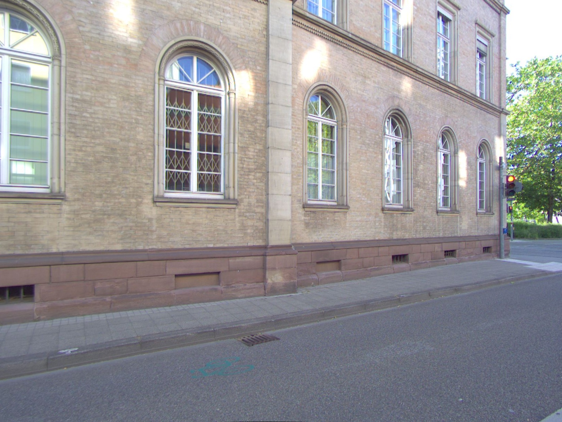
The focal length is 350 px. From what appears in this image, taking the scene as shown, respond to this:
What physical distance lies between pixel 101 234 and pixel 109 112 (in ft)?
6.28

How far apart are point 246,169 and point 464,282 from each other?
594 cm

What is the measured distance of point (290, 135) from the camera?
771cm

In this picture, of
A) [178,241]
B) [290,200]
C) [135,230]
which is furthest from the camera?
[290,200]

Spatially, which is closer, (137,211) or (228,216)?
(137,211)

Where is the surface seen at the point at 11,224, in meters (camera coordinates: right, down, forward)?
(-3.91, 0.19, 4.88)

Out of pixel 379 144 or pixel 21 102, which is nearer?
pixel 21 102

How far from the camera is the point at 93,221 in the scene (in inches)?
212

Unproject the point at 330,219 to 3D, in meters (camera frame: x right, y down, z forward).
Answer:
(1.21, 0.19, 8.52)

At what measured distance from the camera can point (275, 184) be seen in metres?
7.01

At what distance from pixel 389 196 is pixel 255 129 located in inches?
207

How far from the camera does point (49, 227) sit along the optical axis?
5139 mm

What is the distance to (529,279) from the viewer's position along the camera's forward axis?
9524 millimetres

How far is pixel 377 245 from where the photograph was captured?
9496 mm

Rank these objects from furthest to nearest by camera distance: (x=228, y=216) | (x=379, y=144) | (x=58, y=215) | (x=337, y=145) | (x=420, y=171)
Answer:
1. (x=420, y=171)
2. (x=379, y=144)
3. (x=337, y=145)
4. (x=228, y=216)
5. (x=58, y=215)

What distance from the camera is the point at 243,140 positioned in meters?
6.75

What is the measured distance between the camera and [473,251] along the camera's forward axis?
43.7 feet

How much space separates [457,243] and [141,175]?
1107cm

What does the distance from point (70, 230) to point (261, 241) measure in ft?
10.9

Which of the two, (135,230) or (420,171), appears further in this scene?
(420,171)

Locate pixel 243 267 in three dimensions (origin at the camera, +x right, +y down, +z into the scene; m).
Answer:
(-0.72, 1.04, 6.62)

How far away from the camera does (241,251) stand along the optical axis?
6.61 metres

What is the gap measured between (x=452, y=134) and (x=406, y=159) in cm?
322
